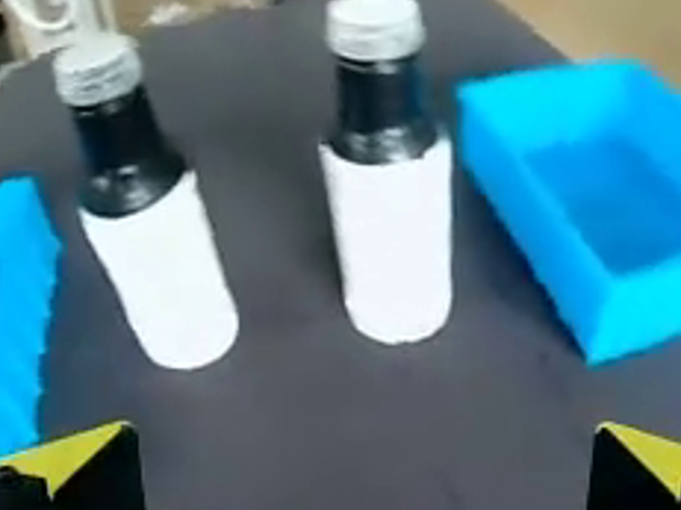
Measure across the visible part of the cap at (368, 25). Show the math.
Physical size ≈ 4.2 cm
Opposite edges: (328, 25), (423, 25)
Size in pixels = 423 - 328 = 95 px
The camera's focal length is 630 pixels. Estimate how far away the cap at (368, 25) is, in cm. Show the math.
Depth = focal length × physical size / size in pixels = 630 × 4.2 / 95 = 27.9 cm
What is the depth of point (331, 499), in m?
0.298
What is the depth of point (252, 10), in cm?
80.5
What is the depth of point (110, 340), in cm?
37.9
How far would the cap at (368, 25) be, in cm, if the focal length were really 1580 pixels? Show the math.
Depth = focal length × physical size / size in pixels = 1580 × 4.2 / 95 = 69.9 cm
